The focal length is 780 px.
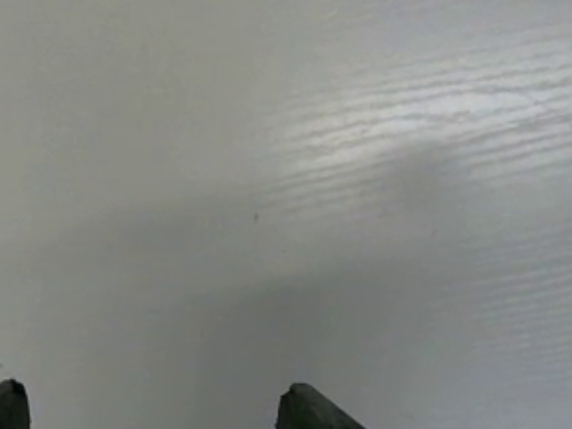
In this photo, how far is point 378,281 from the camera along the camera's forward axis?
310 mm

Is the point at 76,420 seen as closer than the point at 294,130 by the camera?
No

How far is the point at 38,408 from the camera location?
1.098 feet

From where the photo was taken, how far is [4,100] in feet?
1.08

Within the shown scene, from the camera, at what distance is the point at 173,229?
0.32m

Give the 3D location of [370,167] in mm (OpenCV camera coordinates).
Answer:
(31, -17, 308)

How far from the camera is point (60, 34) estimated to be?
0.32m

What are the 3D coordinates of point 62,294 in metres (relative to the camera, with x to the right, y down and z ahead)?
(-0.097, 0.035, 0.330)

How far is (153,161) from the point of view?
0.32 m

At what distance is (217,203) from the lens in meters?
0.32

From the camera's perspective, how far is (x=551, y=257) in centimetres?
30.1

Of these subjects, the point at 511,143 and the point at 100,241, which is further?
the point at 100,241

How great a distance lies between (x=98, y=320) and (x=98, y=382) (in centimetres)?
2.8

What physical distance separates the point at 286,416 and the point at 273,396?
18.6cm

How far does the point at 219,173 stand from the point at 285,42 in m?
0.06

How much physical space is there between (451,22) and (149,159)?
0.12 meters

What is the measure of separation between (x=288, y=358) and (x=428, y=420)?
0.06 metres

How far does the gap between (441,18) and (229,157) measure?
93mm

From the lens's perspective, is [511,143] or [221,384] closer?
[511,143]

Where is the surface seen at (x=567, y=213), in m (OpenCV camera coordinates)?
(0.100, 0.000, 0.299)

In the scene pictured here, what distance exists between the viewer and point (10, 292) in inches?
13.13
